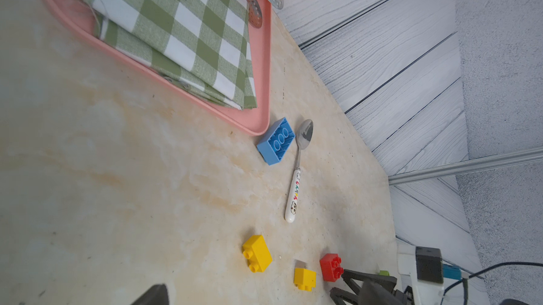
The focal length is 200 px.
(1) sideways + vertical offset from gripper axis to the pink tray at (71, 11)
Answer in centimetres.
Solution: Go 13.3 cm left and 11.9 cm up.
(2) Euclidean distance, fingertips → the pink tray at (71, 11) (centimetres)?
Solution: It measures 21.3 cm.
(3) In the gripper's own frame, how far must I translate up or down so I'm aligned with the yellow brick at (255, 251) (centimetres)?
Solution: The gripper should go 7.9 cm down.
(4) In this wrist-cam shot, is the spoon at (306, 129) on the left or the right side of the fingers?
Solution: Right, as far as I can tell.
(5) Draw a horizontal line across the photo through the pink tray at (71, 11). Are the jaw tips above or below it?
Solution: The jaw tips appear below the pink tray at (71, 11) in the photo.
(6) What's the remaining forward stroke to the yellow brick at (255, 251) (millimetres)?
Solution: Close to 98 mm.
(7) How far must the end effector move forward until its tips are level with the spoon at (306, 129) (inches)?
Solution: About 11.5 in.
